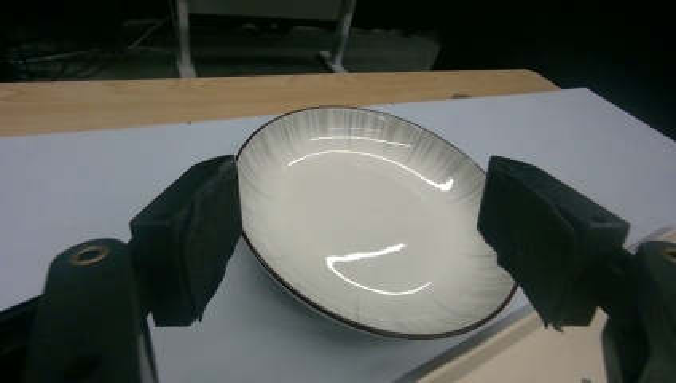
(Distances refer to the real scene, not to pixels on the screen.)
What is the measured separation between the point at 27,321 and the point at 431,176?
0.822 feet

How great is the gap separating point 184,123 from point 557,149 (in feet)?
1.252

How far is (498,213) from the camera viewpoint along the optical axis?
0.099 meters

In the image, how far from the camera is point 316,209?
23.7 cm

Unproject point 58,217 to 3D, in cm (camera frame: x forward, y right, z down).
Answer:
(18.8, -15.4, 1.4)

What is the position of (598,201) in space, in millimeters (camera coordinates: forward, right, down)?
(328, 249, 10)

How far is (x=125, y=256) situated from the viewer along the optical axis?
0.214ft

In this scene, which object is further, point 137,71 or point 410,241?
point 137,71

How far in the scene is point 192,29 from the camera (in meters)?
1.673

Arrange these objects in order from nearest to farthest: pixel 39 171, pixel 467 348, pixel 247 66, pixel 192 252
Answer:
pixel 192 252, pixel 467 348, pixel 39 171, pixel 247 66

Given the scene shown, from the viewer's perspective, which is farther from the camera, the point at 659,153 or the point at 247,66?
the point at 247,66

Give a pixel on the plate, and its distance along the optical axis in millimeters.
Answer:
(375,232), 235 millimeters

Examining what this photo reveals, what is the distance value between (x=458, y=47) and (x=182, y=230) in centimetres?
137.8

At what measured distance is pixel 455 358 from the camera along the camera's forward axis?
6.77 inches

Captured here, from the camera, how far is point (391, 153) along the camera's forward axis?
0.927 ft

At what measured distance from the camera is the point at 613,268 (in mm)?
68

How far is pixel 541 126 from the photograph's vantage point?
411mm

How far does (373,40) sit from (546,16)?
1.257 m
